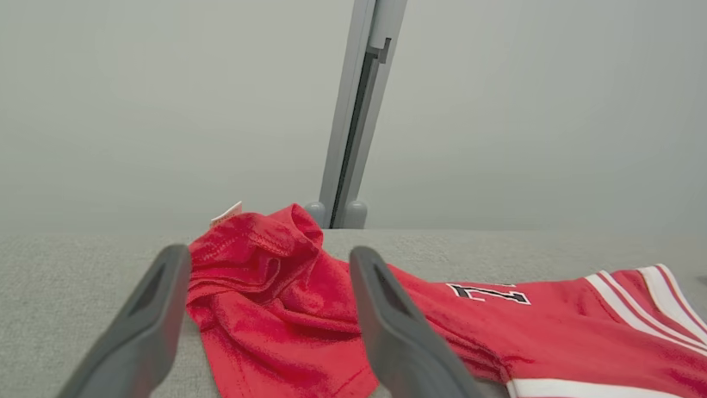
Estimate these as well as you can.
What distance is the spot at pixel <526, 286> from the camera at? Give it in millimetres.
about 357 mm
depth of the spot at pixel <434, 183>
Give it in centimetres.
about 76.4 cm
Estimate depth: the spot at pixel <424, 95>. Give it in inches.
about 26.6 in
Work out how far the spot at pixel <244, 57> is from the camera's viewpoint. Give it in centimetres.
about 55.8 cm
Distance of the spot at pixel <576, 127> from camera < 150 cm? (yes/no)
yes
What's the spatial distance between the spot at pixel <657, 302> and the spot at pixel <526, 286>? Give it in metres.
about 0.095 m
